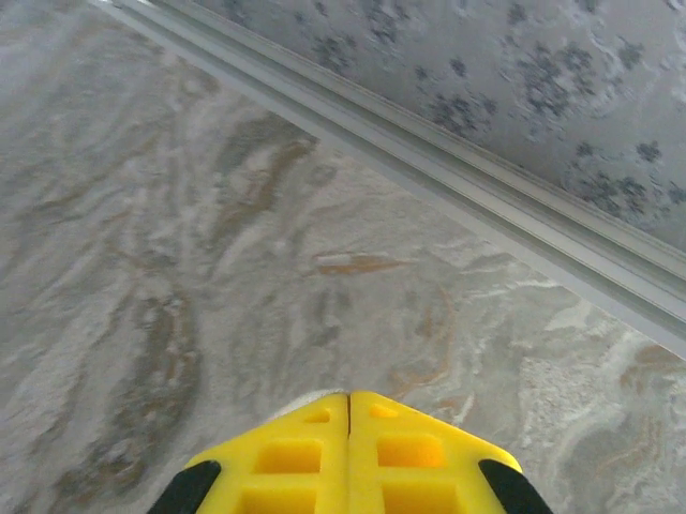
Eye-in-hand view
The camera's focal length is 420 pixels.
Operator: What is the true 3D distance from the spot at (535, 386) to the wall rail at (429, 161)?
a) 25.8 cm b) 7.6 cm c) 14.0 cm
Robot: c)
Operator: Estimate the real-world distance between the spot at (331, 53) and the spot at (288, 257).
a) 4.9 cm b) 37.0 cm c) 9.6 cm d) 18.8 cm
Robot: d)
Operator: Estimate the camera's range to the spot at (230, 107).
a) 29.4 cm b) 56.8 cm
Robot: a)
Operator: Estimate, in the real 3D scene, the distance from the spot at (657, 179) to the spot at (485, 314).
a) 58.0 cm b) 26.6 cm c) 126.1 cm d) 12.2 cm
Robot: d)
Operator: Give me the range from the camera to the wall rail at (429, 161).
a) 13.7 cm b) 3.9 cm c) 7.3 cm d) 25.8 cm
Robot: d)
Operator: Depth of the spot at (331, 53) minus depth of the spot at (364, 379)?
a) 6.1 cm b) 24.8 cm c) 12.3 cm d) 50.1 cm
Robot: c)
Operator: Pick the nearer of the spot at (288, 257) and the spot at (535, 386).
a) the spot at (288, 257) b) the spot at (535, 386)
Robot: b)
